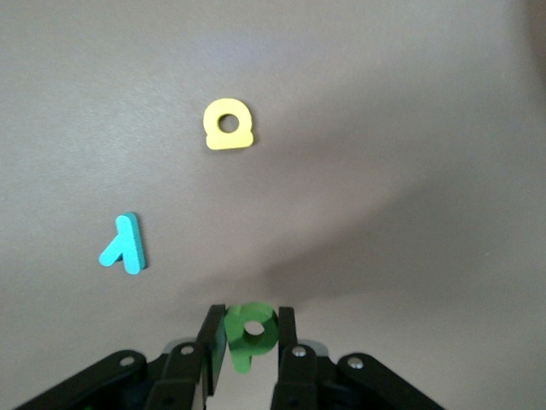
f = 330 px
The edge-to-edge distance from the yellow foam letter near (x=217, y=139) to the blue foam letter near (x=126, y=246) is 0.06 m.
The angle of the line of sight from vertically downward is 12 degrees.
